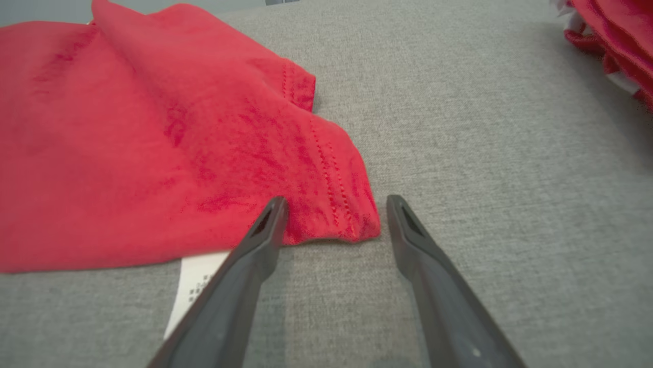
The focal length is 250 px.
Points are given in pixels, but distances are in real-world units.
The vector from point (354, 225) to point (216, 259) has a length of 5.7 cm.
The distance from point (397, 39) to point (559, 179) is 14.0 cm.
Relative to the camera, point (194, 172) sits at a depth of 12.3 cm.
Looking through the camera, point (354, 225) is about 9.7 cm away.
